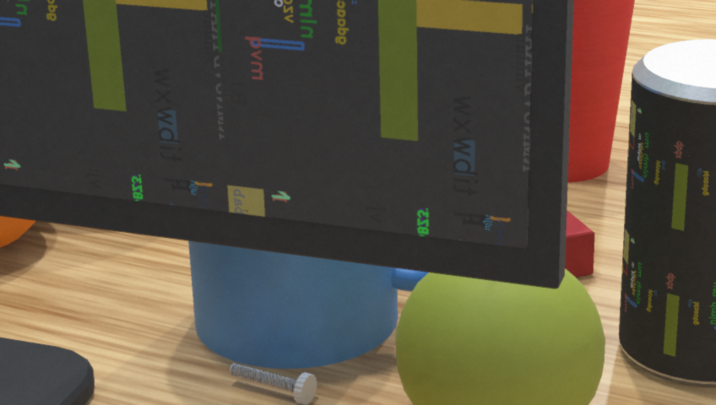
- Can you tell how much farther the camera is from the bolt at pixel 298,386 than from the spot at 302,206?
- 135mm.
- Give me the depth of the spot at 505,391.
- 493mm.
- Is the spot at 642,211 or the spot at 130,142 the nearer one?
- The spot at 130,142.
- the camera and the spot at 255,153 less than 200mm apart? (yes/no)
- No.
